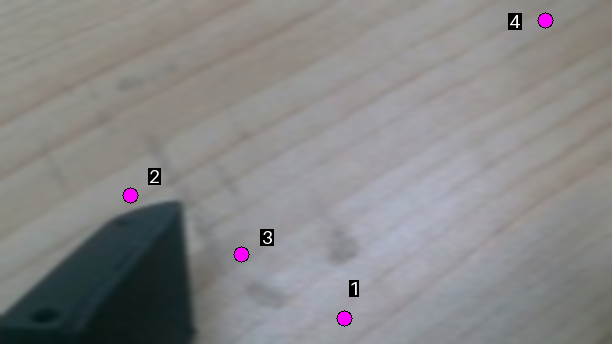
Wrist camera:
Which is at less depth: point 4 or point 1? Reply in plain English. The nearer one is point 1.
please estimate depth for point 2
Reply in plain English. 12.2 cm from the camera.
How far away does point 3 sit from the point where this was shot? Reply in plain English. About 11.6 cm.
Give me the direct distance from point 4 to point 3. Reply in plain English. approx 8.9 cm
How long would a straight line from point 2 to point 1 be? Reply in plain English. Approximately 5.0 cm.
